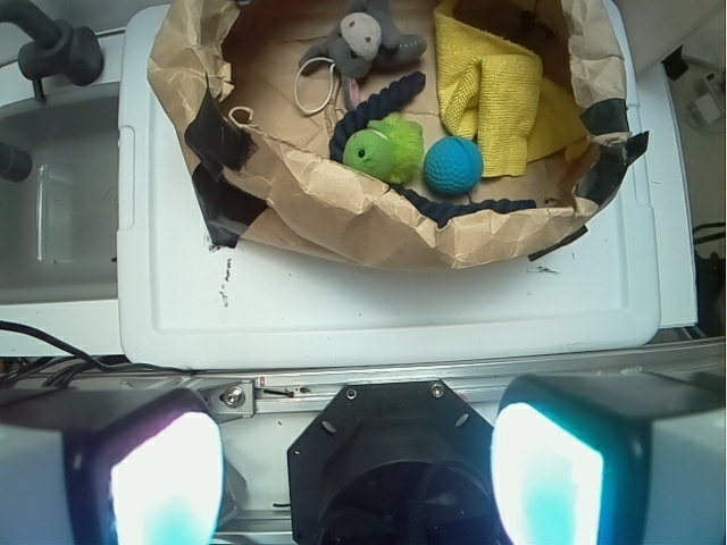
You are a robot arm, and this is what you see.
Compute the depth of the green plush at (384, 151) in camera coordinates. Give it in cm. 24.6
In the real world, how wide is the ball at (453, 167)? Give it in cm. 4.0
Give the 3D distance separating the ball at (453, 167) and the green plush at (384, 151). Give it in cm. 4.8
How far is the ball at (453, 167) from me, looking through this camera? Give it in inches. 9.9
